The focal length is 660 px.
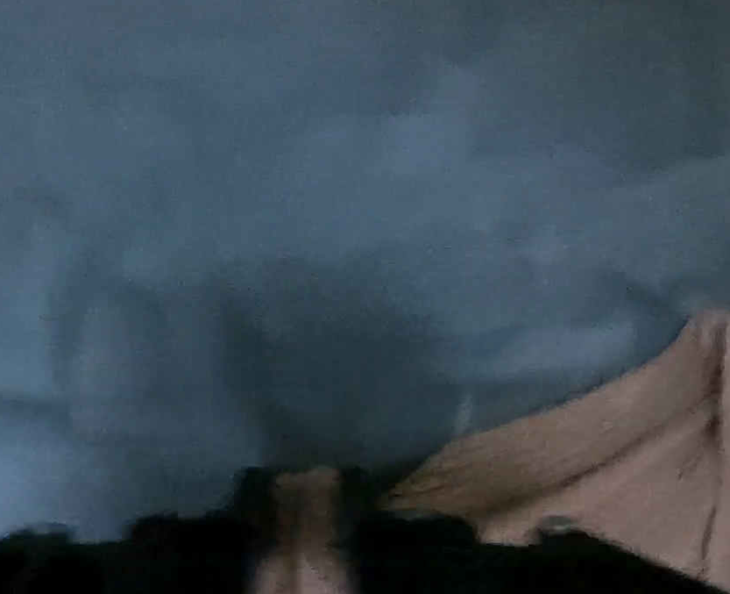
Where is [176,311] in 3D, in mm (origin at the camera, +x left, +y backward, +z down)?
(51, -173, 4)

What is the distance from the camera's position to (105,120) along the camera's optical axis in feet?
0.631

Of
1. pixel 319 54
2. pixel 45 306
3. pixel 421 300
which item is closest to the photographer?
pixel 45 306

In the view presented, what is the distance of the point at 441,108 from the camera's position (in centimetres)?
22.7

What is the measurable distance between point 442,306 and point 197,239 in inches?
2.91

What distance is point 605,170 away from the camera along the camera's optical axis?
235 mm

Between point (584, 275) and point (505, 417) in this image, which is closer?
point (505, 417)

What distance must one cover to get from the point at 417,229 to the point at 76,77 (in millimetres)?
124

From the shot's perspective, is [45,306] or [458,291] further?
[458,291]

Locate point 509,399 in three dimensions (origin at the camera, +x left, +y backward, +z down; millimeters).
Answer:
(-42, -186, 29)

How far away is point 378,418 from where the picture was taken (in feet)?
0.573

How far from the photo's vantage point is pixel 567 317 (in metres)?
0.202

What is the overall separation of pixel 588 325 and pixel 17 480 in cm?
17.5

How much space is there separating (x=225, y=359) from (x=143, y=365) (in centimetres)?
2.2

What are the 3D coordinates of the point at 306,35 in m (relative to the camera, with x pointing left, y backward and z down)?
(0.020, -0.227, -0.097)

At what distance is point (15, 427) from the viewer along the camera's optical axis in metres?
0.149

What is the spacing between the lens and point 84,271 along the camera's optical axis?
0.171 meters

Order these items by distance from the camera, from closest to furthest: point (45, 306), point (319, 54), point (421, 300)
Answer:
1. point (45, 306)
2. point (421, 300)
3. point (319, 54)

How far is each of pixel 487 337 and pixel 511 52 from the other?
0.420ft

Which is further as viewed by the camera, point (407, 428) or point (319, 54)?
point (319, 54)

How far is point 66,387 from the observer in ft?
0.514

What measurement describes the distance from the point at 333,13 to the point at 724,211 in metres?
0.178

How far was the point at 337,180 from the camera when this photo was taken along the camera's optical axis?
0.665 feet
